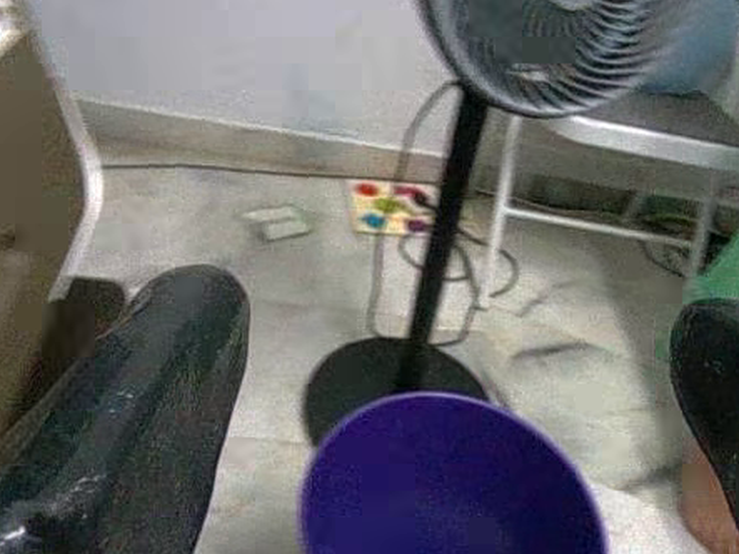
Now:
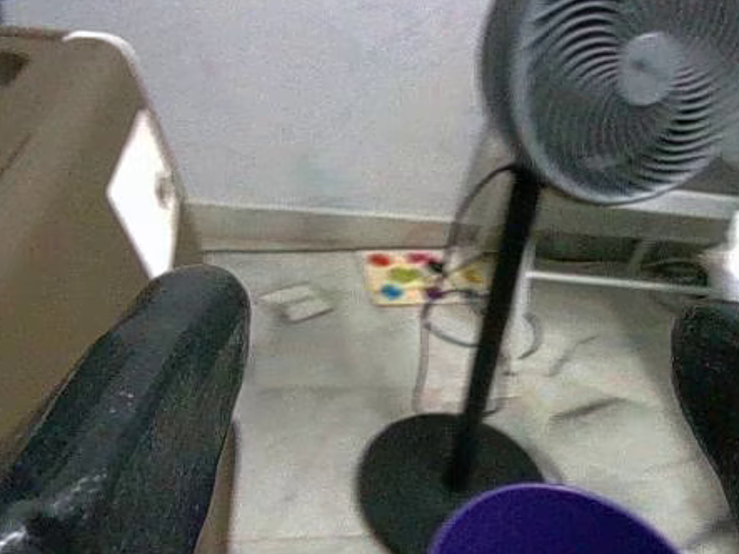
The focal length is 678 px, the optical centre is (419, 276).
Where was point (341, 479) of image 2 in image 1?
[290, 389]
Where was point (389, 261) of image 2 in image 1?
[376, 191]
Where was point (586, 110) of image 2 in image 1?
[512, 12]
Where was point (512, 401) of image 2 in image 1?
[475, 334]
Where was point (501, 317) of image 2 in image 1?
[444, 236]
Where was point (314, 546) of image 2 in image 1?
[252, 447]
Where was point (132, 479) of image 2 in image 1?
on the gripper
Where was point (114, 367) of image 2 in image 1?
on the gripper
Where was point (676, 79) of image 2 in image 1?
out of view
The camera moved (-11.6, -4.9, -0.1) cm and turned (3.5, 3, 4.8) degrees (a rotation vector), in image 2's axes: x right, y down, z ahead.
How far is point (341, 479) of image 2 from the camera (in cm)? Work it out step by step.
In image 1: (290, 389)
Lens distortion: small
Corrected for the turn = (290, 389) rotated by (-3.5, -3, -4.8) degrees = (263, 446)
Disparity in x = 263 − 341 = -78 px
Pixels from centre = 263 − 419 = -156 px
Depth = (focal length × move right − pixels from centre × move ahead) / disparity = (678 × (-11.6) − (-156) × (-0.1)) / (-78) = (-7864.8 − 15.6) / (-78) = -7880.4 / (-78) = 101.0 cm
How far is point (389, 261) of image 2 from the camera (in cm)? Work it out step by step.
In image 1: (376, 191)
Lens distortion: small
Corrected for the turn = (376, 191) rotated by (-3.5, -3, -4.8) degrees = (335, 238)
Disparity in x = 335 − 389 = -54 px
Pixels from centre = 335 − 419 = -84 px
Depth = (focal length × move right − pixels from centre × move ahead) / disparity = (678 × (-11.6) − (-84) × (-0.1)) / (-54) = (-7864.8 − 8.4) / (-54) = -7873.2 / (-54) = 145.8 cm
